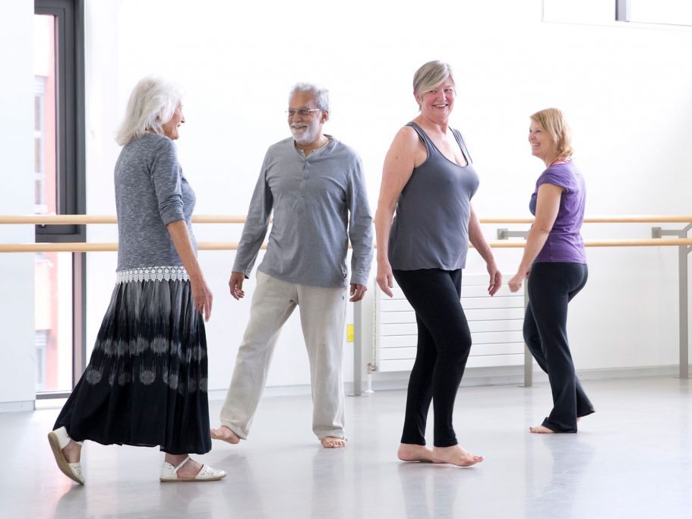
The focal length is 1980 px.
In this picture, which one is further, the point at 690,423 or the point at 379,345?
the point at 379,345

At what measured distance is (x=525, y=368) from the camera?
10321mm

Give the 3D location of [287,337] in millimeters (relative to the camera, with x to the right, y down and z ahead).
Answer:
(-288, 385, 9756)

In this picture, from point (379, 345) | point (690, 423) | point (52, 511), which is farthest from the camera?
point (379, 345)

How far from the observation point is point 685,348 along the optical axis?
35.9ft

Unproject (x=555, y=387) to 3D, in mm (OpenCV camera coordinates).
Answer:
(806, 494, 7612)

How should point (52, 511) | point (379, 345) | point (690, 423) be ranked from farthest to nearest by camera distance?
1. point (379, 345)
2. point (690, 423)
3. point (52, 511)

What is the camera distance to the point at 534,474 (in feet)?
20.4

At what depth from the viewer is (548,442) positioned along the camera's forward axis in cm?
725

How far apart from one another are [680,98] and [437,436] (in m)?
5.57

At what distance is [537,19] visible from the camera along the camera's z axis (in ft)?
35.3

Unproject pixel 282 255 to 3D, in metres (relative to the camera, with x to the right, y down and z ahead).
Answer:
(-0.22, -0.01, 6.90)

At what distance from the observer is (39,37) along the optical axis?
943cm

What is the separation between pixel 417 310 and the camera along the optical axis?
632 centimetres

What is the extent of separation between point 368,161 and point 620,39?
2008mm

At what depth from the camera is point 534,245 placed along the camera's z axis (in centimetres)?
729

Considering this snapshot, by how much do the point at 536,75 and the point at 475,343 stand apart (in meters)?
1.59

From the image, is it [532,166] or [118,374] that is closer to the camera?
[118,374]

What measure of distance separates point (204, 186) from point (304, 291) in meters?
2.54

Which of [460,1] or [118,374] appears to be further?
[460,1]

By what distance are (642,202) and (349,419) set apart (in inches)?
138

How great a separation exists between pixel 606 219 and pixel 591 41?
4.77 feet

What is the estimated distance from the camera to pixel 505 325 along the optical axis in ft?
34.1
